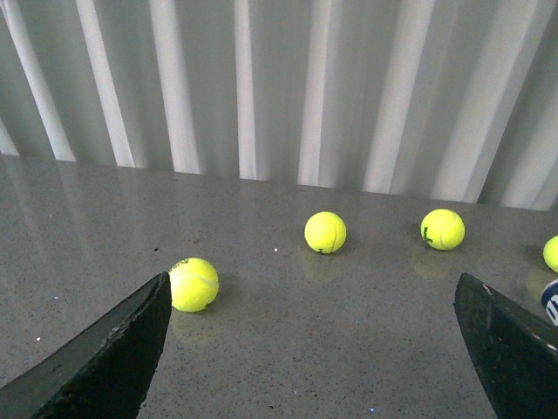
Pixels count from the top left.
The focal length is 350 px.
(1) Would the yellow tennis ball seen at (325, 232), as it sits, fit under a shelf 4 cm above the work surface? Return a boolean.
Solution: False
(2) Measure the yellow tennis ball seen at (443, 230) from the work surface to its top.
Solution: I'd say 6.3 cm.
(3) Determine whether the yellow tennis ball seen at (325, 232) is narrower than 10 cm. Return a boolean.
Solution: True
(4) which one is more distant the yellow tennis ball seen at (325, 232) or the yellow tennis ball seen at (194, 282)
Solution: The yellow tennis ball seen at (325, 232).
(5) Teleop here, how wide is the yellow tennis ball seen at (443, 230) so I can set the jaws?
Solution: Something like 6.6 cm.
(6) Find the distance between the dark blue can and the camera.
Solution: Depth: 46.0 cm.
